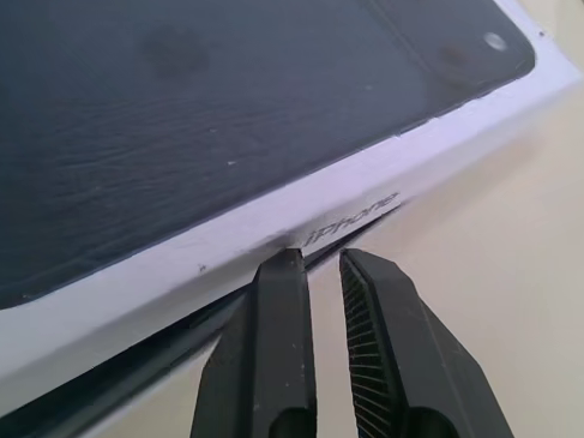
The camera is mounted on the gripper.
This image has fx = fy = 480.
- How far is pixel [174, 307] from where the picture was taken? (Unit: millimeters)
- Approximately 88mm
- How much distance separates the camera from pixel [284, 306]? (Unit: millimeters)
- Approximately 72mm
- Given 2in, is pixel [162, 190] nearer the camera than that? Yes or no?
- No
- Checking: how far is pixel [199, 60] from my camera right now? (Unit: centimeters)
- Approximately 10.0cm
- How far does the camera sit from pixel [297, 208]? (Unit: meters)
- Approximately 0.093m
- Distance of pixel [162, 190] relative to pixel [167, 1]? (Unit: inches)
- Approximately 1.8in
